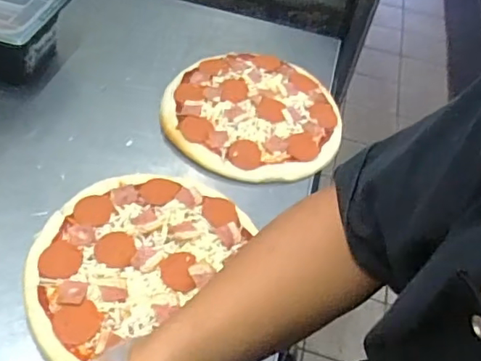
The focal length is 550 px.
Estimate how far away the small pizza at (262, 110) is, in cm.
77.8
